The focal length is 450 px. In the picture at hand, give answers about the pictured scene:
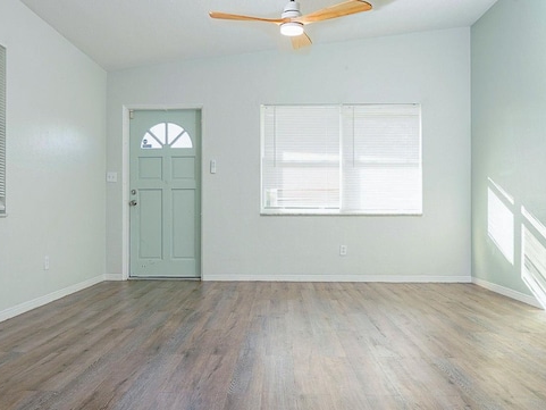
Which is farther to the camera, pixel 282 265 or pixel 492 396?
pixel 282 265

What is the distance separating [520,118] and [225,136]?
2.99m

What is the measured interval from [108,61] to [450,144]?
3.97 metres

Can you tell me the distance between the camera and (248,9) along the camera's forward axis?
411 centimetres

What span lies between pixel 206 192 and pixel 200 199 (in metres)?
0.14

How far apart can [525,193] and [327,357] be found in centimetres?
272

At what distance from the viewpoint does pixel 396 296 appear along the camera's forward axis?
433 centimetres

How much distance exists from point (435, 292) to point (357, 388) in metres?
2.86

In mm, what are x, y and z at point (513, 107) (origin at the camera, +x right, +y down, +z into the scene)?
(2249, -914, 4333)

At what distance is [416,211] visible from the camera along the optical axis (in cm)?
528

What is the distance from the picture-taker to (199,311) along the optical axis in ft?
11.8

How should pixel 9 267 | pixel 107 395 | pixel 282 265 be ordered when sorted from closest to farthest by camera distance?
pixel 107 395, pixel 9 267, pixel 282 265

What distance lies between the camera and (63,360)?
93.7 inches

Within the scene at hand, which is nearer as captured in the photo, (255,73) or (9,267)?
(9,267)

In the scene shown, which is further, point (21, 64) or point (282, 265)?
point (282, 265)

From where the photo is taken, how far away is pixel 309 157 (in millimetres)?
5307

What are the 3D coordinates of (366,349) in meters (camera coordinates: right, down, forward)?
(0.54, 0.83, 2.64)

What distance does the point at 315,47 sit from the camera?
5.31 meters

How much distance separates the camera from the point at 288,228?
526 cm

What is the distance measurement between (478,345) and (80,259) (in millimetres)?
3713

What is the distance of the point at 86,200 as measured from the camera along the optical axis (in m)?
4.76

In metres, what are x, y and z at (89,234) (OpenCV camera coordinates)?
(-1.98, 0.32, 4.82)

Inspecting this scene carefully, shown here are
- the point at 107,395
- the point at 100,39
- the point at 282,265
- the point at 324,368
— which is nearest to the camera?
the point at 107,395
